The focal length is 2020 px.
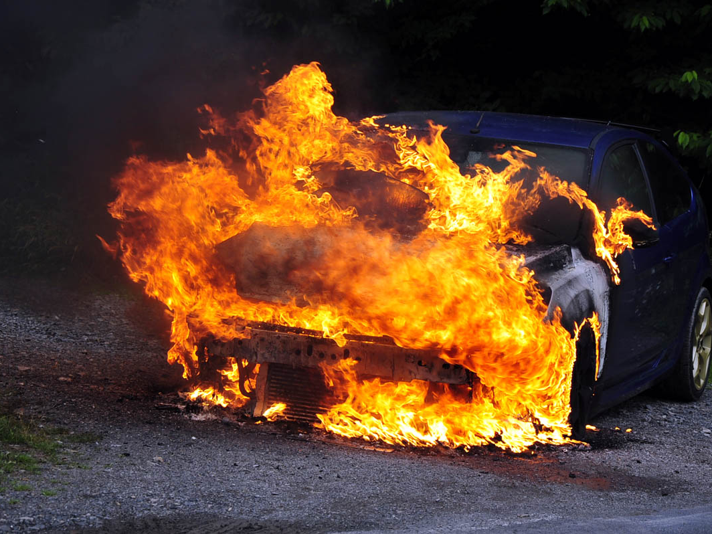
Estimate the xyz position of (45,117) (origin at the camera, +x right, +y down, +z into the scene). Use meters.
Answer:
(-3.83, -1.85, 25.02)

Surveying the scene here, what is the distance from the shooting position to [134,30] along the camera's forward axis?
2177 cm

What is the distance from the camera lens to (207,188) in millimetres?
12242

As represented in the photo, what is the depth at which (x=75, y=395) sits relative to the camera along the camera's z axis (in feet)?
40.7

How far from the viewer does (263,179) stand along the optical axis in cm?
1271

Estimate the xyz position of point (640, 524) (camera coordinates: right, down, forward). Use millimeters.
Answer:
(1259, 1140, 8959)

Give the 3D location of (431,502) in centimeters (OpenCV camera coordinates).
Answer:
(34, 107, 921)

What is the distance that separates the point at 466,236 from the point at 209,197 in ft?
5.90

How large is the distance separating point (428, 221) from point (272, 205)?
0.94m

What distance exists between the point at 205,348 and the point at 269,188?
4.43 ft

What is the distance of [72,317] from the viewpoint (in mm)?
18240

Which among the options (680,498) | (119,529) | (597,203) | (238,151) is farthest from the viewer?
(238,151)

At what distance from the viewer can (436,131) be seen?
13324 mm

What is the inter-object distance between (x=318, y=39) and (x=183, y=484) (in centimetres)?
1217

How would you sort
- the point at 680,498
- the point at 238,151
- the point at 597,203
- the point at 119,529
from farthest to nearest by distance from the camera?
the point at 238,151 → the point at 597,203 → the point at 680,498 → the point at 119,529

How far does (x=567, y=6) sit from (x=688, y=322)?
18.6 feet

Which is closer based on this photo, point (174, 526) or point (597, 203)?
point (174, 526)

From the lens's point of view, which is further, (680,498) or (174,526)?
(680,498)

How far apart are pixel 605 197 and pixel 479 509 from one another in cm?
381

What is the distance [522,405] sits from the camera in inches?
424

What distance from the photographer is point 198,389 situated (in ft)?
39.5

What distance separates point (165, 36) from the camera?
2177cm

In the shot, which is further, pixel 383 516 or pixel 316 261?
pixel 316 261
